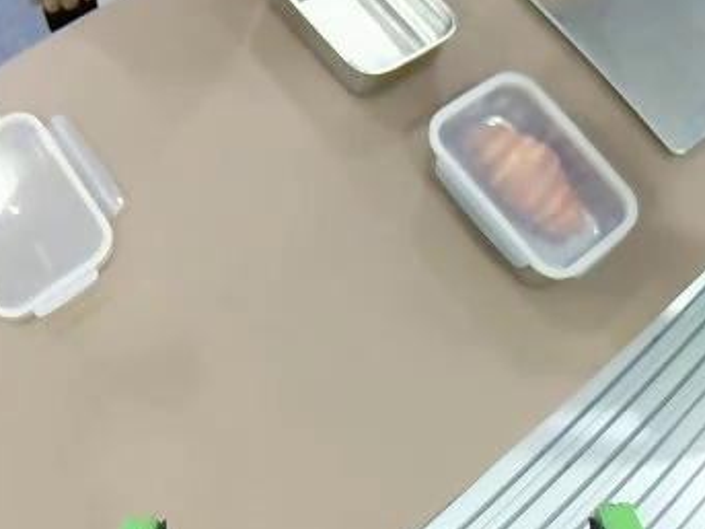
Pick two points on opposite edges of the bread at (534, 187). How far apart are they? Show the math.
Actual size: about 13.7 cm
Endpoints: (484, 124), (573, 235)
Size in pixels = sqrt((573 - 484)^2 + (235 - 124)^2) = 142 px
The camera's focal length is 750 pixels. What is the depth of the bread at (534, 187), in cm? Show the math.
Distance = focal length * actual size / size in pixels = 750 * 13.7 / 142 = 72.4 cm
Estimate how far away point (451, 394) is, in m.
0.65
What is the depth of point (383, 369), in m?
0.64
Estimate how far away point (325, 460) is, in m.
0.61
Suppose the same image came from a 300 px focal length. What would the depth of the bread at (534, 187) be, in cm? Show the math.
Distance = focal length * actual size / size in pixels = 300 * 13.7 / 142 = 28.9 cm
